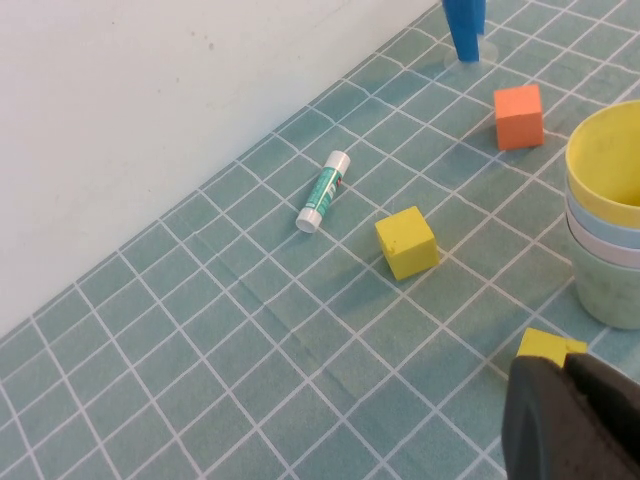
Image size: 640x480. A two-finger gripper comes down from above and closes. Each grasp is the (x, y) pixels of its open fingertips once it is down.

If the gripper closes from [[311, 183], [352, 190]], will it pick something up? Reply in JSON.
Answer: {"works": true}

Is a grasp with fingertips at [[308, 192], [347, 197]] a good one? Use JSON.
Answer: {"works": true}

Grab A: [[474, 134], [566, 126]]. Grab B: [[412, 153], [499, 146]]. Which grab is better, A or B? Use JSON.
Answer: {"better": "A", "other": "finger_hits_object"}

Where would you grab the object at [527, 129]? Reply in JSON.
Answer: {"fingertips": [[483, 130], [554, 121]]}

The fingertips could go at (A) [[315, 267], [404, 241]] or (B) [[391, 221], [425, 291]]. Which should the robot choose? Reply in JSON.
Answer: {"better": "B", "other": "finger_hits_object"}

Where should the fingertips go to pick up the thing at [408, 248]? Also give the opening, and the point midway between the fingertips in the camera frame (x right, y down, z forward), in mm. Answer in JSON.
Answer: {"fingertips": [[375, 268], [444, 238]], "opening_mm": 57, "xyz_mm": [68, 6, 468]}

